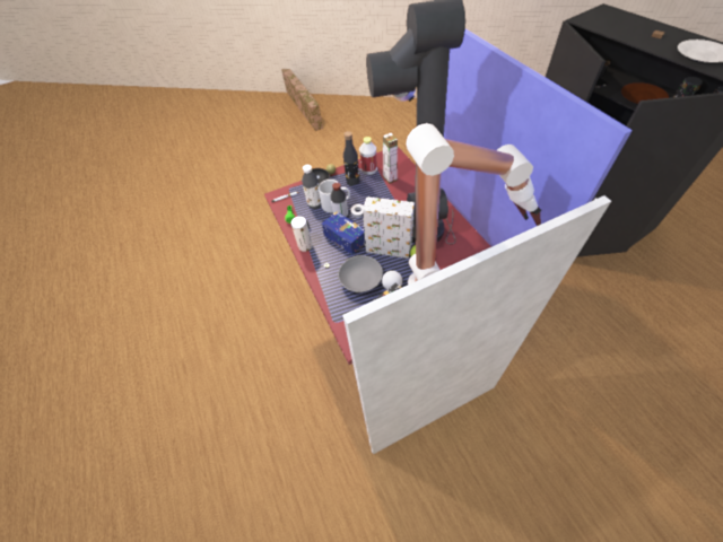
Between the bottle seen at (x=339, y=200) and pixel (x=255, y=213), which is nearer the lens? Answer in JSON.
Answer: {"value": "bottle seen at (x=339, y=200)"}
I want to know how far pixel (x=389, y=229) is from the camera. Give it in metres. Answer in JSON.
Answer: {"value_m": 1.27}
What is the depth value of the box seen at (x=343, y=233)? Give it in metres. Answer in JSON.
Answer: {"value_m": 1.37}
